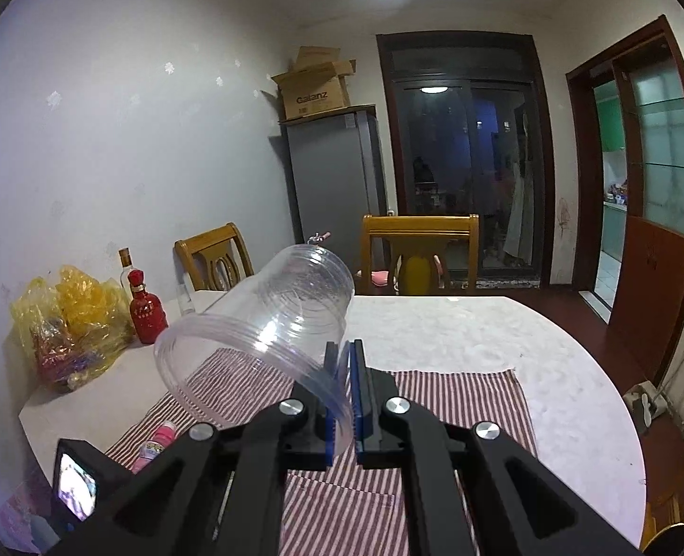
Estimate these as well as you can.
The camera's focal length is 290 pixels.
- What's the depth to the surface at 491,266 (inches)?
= 105.3
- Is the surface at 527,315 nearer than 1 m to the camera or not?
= yes
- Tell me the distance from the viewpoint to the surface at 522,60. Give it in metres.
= 1.734
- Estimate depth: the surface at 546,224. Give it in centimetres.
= 220.4
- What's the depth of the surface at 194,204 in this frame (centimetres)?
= 116.7
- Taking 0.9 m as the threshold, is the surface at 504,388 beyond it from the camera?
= no
